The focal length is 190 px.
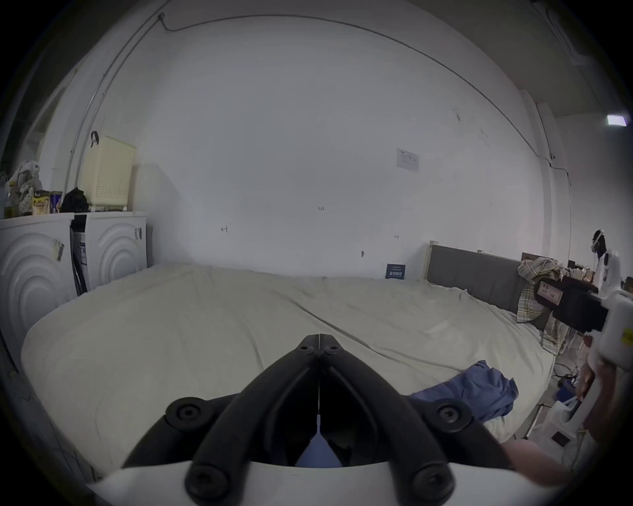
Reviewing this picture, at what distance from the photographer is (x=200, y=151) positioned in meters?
1.05

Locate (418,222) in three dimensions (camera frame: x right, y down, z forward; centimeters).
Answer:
(83.4, -25.9, 138.9)

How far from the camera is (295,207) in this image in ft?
4.01

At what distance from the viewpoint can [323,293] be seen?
0.90 m

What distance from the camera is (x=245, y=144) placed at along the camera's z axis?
1098 mm

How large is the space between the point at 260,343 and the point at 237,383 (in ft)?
0.50

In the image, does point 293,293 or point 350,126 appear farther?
point 350,126

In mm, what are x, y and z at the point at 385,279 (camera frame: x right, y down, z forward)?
(498, 189, 1293)

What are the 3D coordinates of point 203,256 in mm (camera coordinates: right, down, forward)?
(-794, 17, 1166)

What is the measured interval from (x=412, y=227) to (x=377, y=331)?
1.09m

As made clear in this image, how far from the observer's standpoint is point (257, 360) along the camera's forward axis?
38.8 cm

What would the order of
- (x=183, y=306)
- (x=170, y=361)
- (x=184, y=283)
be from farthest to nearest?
(x=184, y=283) → (x=183, y=306) → (x=170, y=361)

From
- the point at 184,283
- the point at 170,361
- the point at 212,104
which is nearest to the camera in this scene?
the point at 170,361

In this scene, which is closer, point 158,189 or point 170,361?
point 170,361

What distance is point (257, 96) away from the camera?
1038mm

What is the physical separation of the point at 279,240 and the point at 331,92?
123.7cm

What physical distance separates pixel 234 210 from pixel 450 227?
71.26 inches

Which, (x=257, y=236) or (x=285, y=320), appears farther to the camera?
(x=257, y=236)

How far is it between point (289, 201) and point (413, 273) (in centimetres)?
114.6

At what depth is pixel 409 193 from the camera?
134.3cm

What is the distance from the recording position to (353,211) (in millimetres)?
1291

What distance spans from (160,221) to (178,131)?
717 millimetres

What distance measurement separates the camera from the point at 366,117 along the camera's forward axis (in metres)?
1.19
